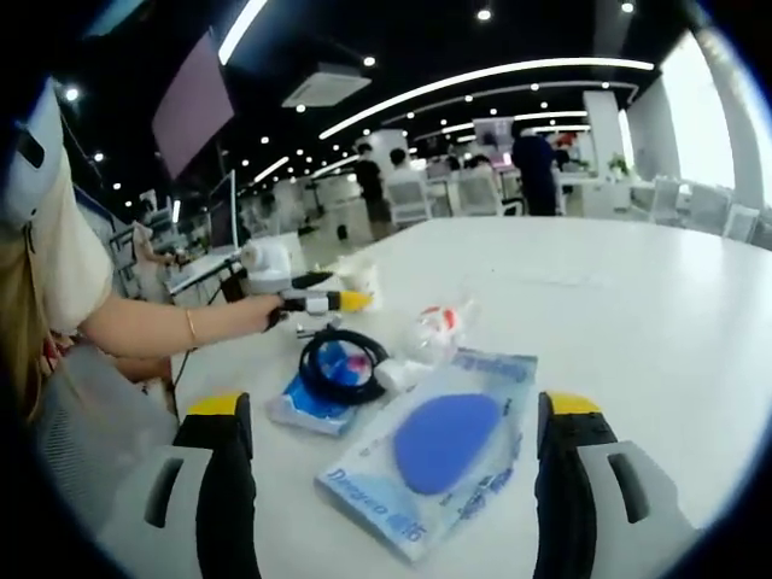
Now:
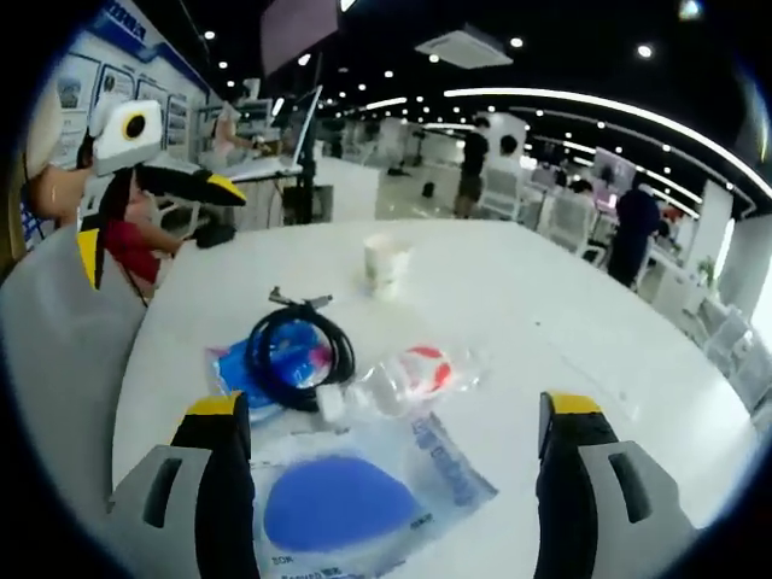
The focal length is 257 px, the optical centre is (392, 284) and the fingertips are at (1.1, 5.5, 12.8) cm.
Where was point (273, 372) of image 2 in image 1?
[334, 384]
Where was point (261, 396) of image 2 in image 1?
[336, 406]
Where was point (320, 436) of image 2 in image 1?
[400, 399]
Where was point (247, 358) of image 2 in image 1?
[308, 385]
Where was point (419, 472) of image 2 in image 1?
[481, 380]
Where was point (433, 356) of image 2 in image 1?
[437, 309]
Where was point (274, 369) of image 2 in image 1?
[334, 382]
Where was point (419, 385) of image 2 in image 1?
[441, 327]
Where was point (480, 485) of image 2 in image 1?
[524, 361]
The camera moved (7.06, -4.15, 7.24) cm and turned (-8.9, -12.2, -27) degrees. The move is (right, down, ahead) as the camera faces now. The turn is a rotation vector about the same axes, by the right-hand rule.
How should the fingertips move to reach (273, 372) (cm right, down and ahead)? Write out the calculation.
Same point in image 1: (334, 384)
Lens distortion: too large to triangulate
Depth by eye ≈ 20.6 cm
Right of the camera ≈ -10.9 cm
Down from the camera ≈ 8.1 cm
Offset = (right, down, depth) − fingertips = (-10.9, 8.1, 20.6) − (1.1, 5.5, 12.8) = (-12.0, 2.6, 7.8) cm
Between the fingers? no
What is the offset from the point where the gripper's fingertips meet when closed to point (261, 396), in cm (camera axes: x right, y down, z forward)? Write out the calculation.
Same point in image 1: (336, 406)
Lens distortion: too large to triangulate
Depth by eye ≈ 19.4 cm
Right of the camera ≈ -11.9 cm
Down from the camera ≈ 10.2 cm
Offset = (right, down, depth) − fingertips = (-11.9, 10.2, 19.4) − (1.1, 5.5, 12.8) = (-13.0, 4.7, 6.6) cm
Between the fingers? no
